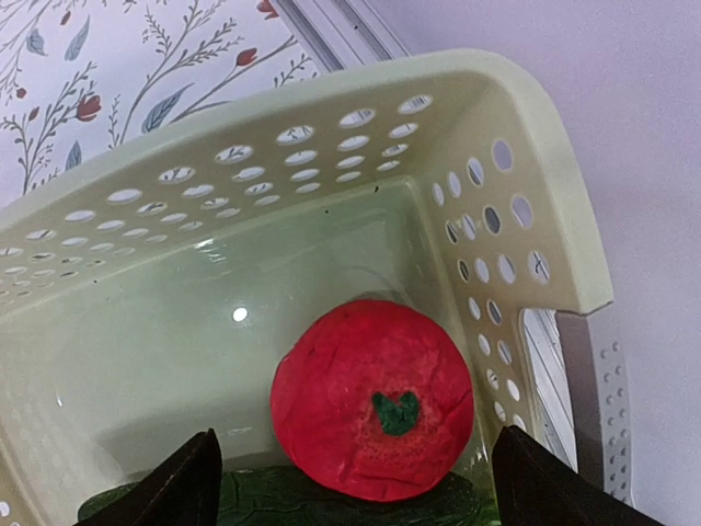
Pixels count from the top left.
How far is the red fruit at column 370, row 397 from the end effector fingertips? I need it in mm. around 22 millimeters
